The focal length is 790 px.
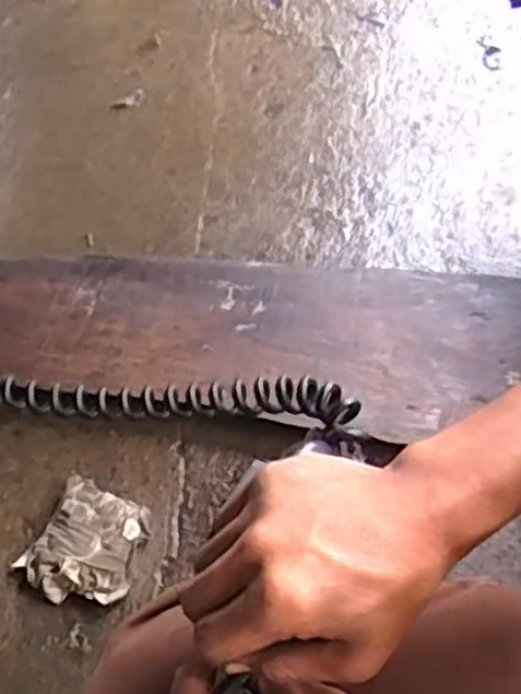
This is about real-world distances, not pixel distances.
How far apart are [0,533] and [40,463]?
4.40 inches

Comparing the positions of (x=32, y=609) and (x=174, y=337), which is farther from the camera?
(x=174, y=337)

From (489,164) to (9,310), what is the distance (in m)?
0.785

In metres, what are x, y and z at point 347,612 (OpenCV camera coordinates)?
(0.036, 0.111, 0.321)

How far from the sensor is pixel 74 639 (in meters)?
0.798

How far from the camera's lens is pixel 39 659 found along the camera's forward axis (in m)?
0.776

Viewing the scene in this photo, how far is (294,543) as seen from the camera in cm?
33.0

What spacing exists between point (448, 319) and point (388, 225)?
0.261 metres

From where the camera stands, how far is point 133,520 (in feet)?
2.887

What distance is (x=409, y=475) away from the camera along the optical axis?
360mm

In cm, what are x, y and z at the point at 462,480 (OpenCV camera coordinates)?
(9.0, 6.0, 35.1)

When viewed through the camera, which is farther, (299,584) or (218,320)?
(218,320)

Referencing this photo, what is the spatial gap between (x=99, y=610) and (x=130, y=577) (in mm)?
47

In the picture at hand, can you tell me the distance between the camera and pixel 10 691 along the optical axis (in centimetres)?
75.9

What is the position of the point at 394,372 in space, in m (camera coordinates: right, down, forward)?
(0.158, 0.031, 0.940)

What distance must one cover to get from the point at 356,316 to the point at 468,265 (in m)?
0.219

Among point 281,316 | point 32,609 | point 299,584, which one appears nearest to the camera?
point 299,584

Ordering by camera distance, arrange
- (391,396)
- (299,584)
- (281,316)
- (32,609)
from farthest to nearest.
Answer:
(281,316), (391,396), (32,609), (299,584)

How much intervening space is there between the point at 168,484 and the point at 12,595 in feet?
0.703

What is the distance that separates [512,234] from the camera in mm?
1169

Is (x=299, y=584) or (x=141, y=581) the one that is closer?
(x=299, y=584)

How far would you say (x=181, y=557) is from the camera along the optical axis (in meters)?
0.858

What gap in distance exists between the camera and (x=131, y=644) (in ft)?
1.404
